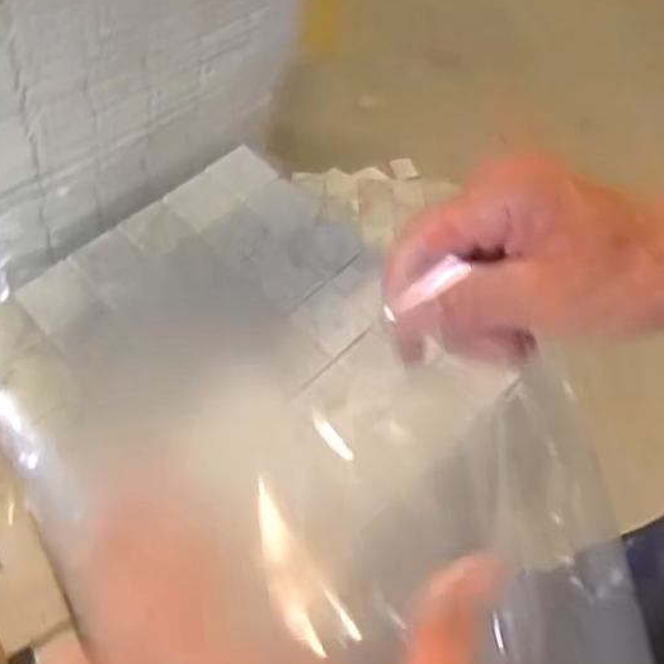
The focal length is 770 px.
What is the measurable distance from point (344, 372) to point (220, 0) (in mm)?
286

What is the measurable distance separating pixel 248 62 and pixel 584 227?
39.2 cm

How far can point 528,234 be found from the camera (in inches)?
11.40

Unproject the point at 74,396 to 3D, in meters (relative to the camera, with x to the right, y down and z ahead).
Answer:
(-0.180, 0.045, 0.528)

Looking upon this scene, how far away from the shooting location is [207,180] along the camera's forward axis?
64.0cm

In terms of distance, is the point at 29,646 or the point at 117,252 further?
the point at 29,646

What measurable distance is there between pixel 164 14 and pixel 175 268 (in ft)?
0.648

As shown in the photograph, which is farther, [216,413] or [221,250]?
[221,250]

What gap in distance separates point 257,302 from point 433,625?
35.7 centimetres

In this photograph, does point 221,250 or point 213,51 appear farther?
point 221,250

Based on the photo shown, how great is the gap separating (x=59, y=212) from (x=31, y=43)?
16.1cm

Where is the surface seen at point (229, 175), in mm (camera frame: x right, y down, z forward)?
(-89, -135, 648)

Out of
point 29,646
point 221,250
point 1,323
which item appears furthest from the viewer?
point 29,646

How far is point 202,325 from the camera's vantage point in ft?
1.888

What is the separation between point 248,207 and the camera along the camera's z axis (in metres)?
0.640

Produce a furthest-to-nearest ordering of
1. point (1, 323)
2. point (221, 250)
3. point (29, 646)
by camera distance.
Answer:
point (29, 646)
point (221, 250)
point (1, 323)

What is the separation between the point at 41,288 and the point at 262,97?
25.2 centimetres

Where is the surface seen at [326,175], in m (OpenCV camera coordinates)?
(-0.010, -0.233, 1.132)

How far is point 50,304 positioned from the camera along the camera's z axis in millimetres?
558

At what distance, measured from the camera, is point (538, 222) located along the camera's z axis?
11.33 inches

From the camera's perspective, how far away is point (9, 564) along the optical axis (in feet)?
2.985

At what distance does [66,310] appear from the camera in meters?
0.557

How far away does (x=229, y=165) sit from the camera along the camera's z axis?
2.138 ft
